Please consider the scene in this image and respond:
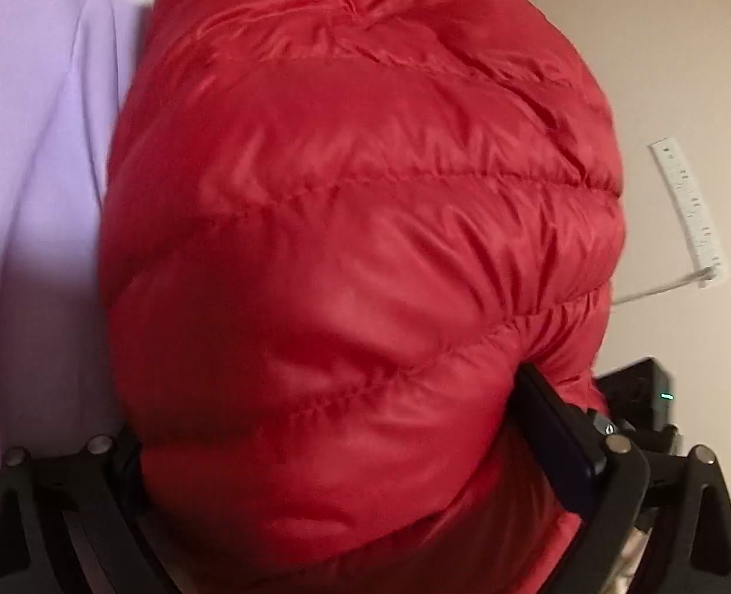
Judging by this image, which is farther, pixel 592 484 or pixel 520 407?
pixel 520 407

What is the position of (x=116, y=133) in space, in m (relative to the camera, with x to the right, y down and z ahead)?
(-0.083, -0.052, 0.089)

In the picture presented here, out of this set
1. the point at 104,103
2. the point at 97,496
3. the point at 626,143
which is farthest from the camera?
the point at 626,143

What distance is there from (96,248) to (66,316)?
23 millimetres

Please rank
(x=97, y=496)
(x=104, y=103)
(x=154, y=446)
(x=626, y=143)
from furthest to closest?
(x=626, y=143) → (x=104, y=103) → (x=154, y=446) → (x=97, y=496)

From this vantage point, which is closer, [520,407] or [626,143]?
[520,407]

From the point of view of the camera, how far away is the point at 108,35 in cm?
8.9

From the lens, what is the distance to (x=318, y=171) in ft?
0.194

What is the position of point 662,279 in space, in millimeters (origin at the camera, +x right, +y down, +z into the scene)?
(727, -24, 655)

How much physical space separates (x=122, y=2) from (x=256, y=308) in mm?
173

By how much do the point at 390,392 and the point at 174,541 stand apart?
0.257 ft

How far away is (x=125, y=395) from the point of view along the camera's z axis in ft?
0.240

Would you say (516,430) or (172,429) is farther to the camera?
(516,430)

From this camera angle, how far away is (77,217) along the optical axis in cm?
8.1

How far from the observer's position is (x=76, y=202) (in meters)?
0.082

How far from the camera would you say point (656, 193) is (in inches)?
26.15

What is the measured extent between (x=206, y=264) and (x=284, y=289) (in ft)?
0.052

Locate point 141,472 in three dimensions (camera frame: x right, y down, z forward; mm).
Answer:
(-55, 45, 68)

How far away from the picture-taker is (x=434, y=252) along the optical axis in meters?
0.065

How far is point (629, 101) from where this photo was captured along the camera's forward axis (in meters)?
0.690

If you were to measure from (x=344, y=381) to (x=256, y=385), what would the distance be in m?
0.015

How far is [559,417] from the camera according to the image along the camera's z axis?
78mm

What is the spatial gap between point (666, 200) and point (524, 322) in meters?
0.941
